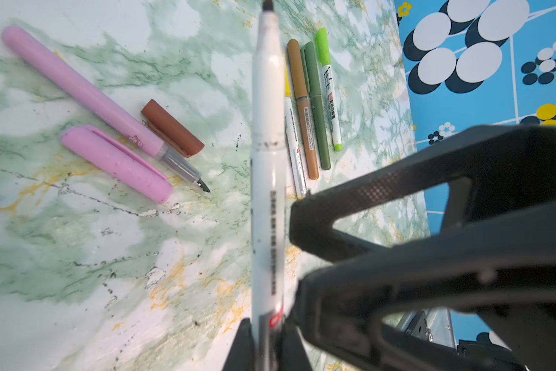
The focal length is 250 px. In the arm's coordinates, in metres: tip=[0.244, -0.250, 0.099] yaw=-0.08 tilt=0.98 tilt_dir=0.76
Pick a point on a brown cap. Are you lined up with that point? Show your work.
Brown cap: at (167, 127)
Where the gripper would land, going straight down: (163, 298)
Offset right in the picture ~ -0.011 m
Offset up in the picture ~ 0.097 m
Picture right, in the arm's axes = (cos(yaw), sin(yaw)) = (cos(-0.08), sin(-0.08)) = (0.997, -0.080)
Picture up, in the arm's axes = (-sin(yaw), cos(yaw)) = (0.080, 0.997)
Move = offset right * picture right + offset up * picture up = -0.011 * (0.997, -0.080) + 0.097 * (0.080, 0.997) = (-0.003, 0.098) m
Target = tip + move = (0.244, -0.250) + (-0.003, 0.098) = (0.241, -0.152) m
Distance to move = sqrt((-0.003)**2 + 0.098**2) = 0.098 m
Lined up (within 0.02 m)? 0.098 >= 0.02, so no
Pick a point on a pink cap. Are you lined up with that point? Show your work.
Pink cap: at (88, 141)
Where the gripper would land, going straight down: (163, 298)
Offset right in the picture ~ -0.050 m
Offset up in the picture ~ 0.077 m
Picture right, in the arm's axes = (cos(yaw), sin(yaw)) = (cos(-0.08), sin(-0.08)) = (0.997, -0.080)
Picture up, in the arm's axes = (-sin(yaw), cos(yaw)) = (0.080, 0.997)
Move = offset right * picture right + offset up * picture up = -0.050 * (0.997, -0.080) + 0.077 * (0.080, 0.997) = (-0.044, 0.081) m
Target = tip + move = (0.244, -0.250) + (-0.044, 0.081) = (0.200, -0.169) m
Distance to move = sqrt((-0.044)**2 + 0.081**2) = 0.092 m
Lined up (within 0.02 m)? 0.092 >= 0.02, so no
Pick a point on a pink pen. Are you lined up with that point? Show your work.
Pink pen: at (21, 42)
Where the gripper would land, going straight down: (163, 298)
Offset right in the picture ~ -0.079 m
Offset up in the picture ~ 0.115 m
Picture right, in the arm's axes = (cos(yaw), sin(yaw)) = (cos(-0.08), sin(-0.08)) = (0.997, -0.080)
Picture up, in the arm's axes = (-sin(yaw), cos(yaw)) = (0.080, 0.997)
Move = offset right * picture right + offset up * picture up = -0.079 * (0.997, -0.080) + 0.115 * (0.080, 0.997) = (-0.070, 0.121) m
Target = tip + move = (0.244, -0.250) + (-0.070, 0.121) = (0.174, -0.129) m
Distance to move = sqrt((-0.070)**2 + 0.121**2) = 0.140 m
Lined up (within 0.02 m)? 0.140 >= 0.02, so no
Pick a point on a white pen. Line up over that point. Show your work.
White pen: at (268, 152)
Where the gripper would land, going straight down: (163, 298)
Offset right in the picture ~ -0.028 m, after correcting for the viewing angle (in raw pixels, the point is right of the landing spot)
Offset up in the picture ~ 0.052 m
Picture right, in the arm's axes = (cos(yaw), sin(yaw)) = (cos(-0.08), sin(-0.08)) = (0.997, -0.080)
Picture up, in the arm's axes = (-sin(yaw), cos(yaw)) = (0.080, 0.997)
Move = offset right * picture right + offset up * picture up = -0.028 * (0.997, -0.080) + 0.052 * (0.080, 0.997) = (-0.024, 0.054) m
Target = tip + move = (0.244, -0.250) + (-0.024, 0.054) = (0.220, -0.196) m
Distance to move = sqrt((-0.024)**2 + 0.054**2) = 0.059 m
Lined up already (within 0.02 m)? 0.059 >= 0.02, so no
